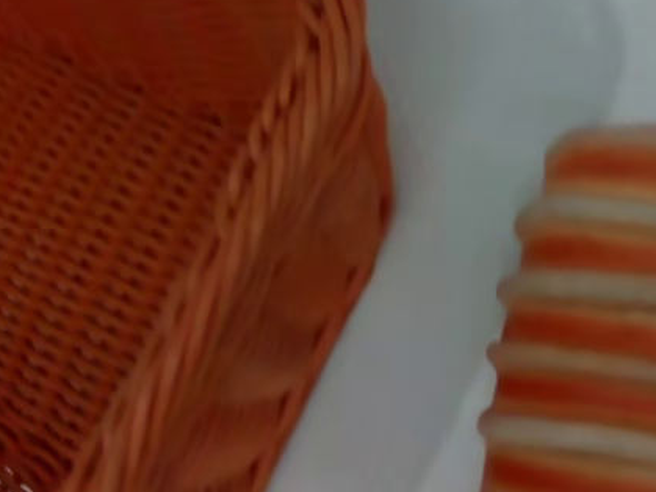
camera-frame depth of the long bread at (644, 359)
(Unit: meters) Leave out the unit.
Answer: 0.192
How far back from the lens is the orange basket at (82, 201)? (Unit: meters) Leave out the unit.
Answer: 0.336
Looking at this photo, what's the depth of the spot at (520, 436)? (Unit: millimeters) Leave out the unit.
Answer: 202
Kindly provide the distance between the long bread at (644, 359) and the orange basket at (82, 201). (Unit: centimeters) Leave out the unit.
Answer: 21.2
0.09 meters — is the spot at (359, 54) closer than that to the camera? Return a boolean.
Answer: False
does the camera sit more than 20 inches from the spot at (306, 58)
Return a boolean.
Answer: False
